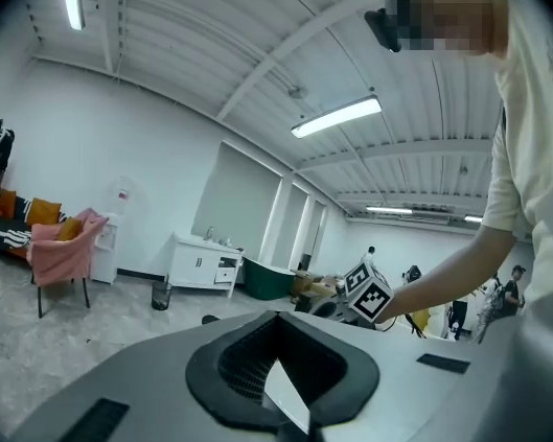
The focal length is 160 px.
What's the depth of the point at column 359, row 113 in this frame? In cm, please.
138.4 cm
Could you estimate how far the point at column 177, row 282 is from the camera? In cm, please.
180.9 cm
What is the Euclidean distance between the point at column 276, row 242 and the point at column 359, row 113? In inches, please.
115.7 in
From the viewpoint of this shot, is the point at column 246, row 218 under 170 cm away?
no
